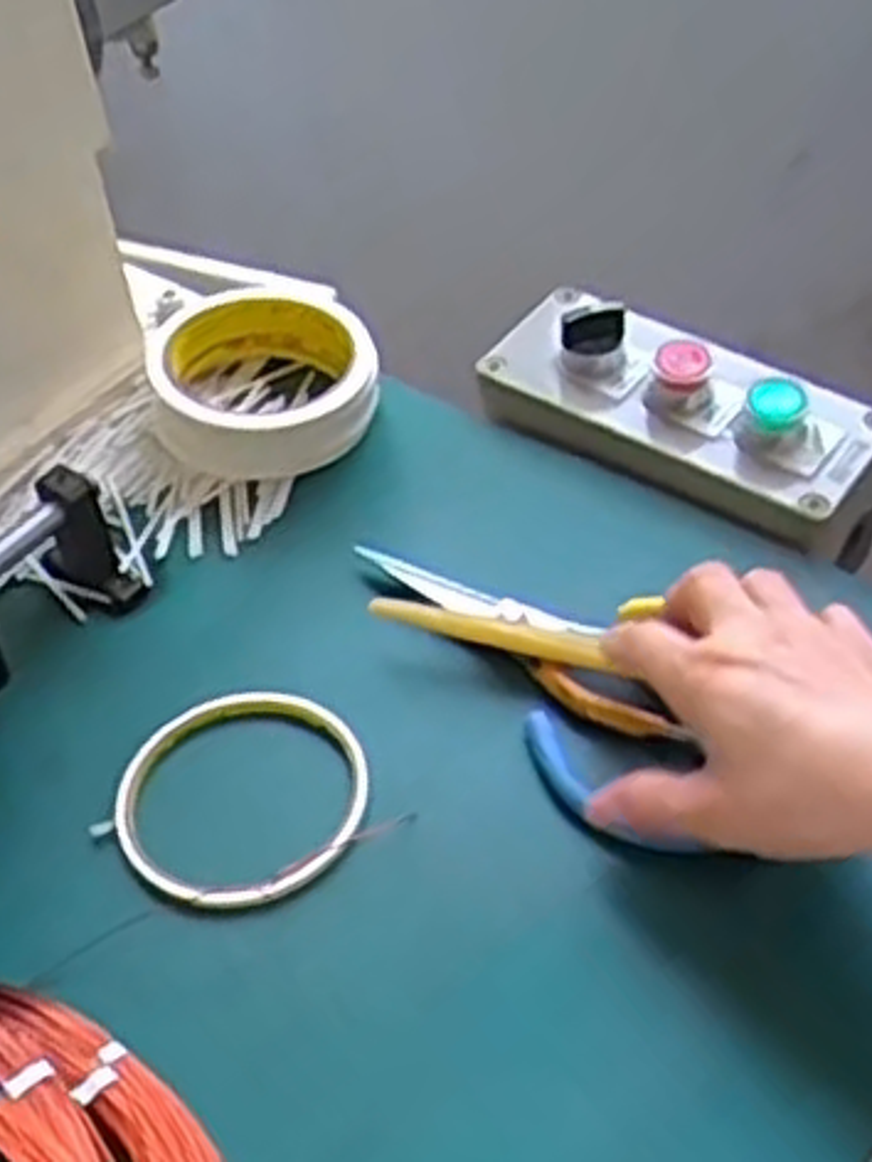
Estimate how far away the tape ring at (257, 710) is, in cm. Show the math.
Edges: (113, 802), (369, 802)
True span ≈ 8.8 cm
Span in pixels = 369 - 113 = 256 px
Focal length ≈ 1450 px
Depth = focal length * true span / span in pixels = 1450 * 8.8 / 256 = 49.8 cm
